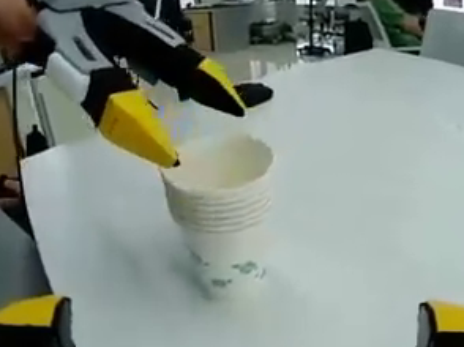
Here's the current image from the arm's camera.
Query: check: width of the cup at pixel (217,190) < 10 cm?
Result: yes
Query: The dark computer mouse or the cup at pixel (217,190): which one is farther away from the camera?
Result: dark computer mouse
